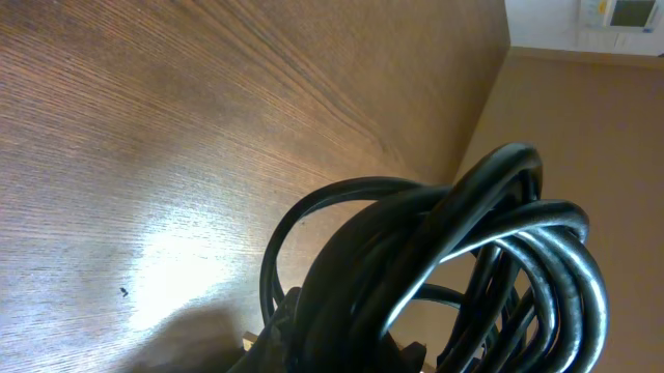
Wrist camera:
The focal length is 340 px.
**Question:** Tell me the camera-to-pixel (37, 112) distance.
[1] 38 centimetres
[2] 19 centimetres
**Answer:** 2

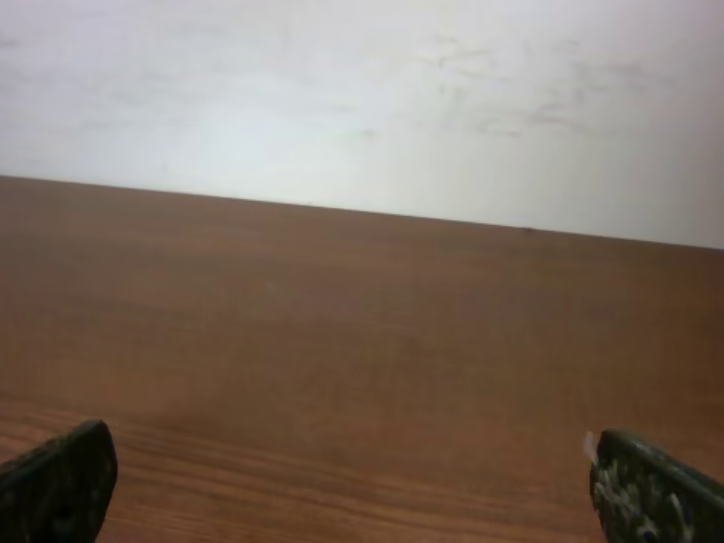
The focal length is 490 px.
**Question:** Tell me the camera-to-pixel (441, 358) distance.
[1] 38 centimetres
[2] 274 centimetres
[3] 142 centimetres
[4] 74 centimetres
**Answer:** 1

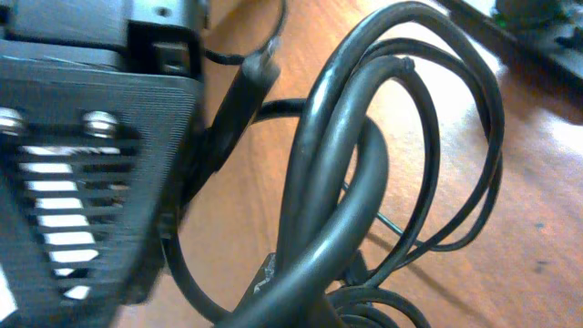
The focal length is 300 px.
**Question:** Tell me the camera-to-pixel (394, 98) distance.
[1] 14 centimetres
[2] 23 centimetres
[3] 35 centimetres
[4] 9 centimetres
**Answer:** 3

